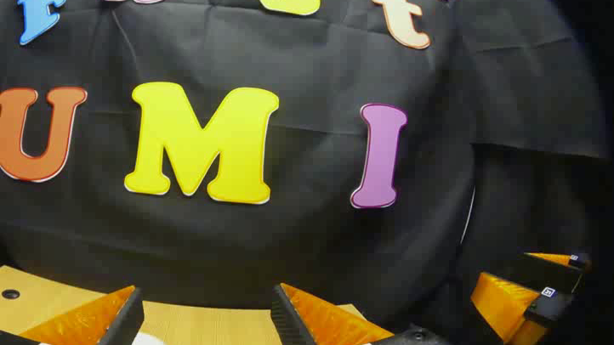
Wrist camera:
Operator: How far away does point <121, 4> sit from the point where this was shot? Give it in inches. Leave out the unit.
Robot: 19.2
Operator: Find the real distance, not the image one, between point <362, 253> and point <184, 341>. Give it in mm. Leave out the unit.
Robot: 526
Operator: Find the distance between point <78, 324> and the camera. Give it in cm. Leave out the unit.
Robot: 6.3
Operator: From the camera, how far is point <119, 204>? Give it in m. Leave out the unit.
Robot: 0.506
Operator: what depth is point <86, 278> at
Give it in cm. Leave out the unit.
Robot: 47.8
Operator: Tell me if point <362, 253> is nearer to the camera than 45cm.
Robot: Nope
